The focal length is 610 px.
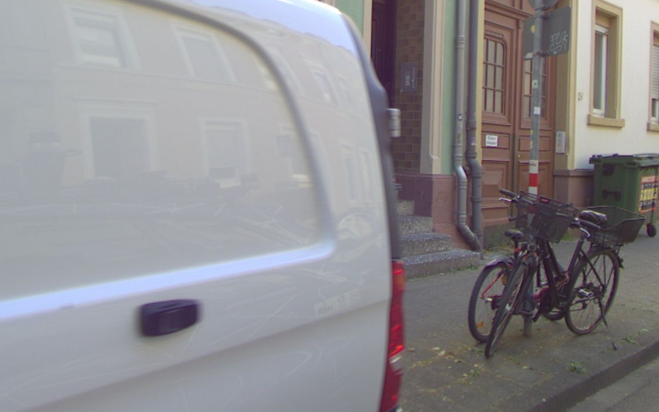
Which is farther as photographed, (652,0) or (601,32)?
(652,0)

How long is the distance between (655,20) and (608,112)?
2514 millimetres

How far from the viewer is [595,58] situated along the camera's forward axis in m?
12.0

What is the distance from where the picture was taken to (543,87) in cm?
1062

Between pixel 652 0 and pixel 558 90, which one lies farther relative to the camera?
pixel 652 0

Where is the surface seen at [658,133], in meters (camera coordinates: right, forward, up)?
(6.59, 13.14, 1.45)

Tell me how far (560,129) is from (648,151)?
152cm

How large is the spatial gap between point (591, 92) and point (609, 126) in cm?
97

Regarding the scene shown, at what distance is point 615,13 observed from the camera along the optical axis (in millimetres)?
11671

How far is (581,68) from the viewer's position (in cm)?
1039

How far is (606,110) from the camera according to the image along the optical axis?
1181 cm

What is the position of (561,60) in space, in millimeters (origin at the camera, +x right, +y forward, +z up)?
(3725, 10292, 2295)

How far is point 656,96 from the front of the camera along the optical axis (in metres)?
13.0

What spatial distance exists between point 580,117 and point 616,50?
2.13 metres

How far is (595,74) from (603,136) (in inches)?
42.1

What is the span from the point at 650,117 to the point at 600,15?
2.68 metres

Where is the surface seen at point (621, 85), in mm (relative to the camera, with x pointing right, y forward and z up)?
(5281, 11722, 2147)

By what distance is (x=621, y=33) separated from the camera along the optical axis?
38.2 feet

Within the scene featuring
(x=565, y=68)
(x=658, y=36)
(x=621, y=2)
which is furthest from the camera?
(x=658, y=36)

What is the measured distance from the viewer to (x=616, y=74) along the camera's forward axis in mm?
11747

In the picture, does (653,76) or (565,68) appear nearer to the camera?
(565,68)

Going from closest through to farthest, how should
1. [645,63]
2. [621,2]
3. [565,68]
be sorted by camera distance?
[565,68], [621,2], [645,63]

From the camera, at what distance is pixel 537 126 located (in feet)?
32.5
